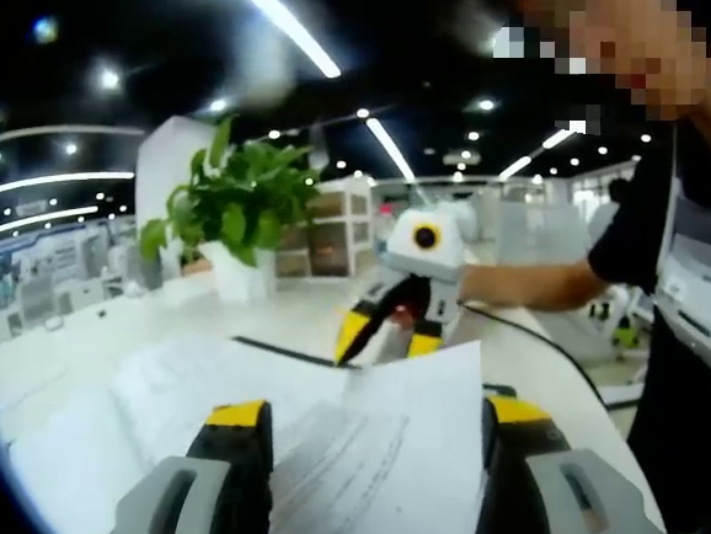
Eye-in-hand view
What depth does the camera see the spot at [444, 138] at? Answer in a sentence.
I'd estimate 401.6 centimetres.
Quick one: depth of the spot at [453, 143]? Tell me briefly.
Somewhere near 414.1 centimetres.
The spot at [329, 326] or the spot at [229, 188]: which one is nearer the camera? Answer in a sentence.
The spot at [329, 326] is nearer.
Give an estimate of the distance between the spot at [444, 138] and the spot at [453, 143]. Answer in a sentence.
I'd say 24.2 centimetres.
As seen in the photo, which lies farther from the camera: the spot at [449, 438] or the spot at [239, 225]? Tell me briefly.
the spot at [239, 225]
